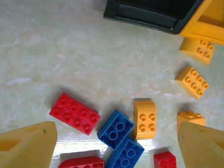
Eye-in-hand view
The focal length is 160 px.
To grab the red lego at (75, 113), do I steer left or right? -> left
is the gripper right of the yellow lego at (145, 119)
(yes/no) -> no
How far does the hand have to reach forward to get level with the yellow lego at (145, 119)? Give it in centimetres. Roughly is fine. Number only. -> 11
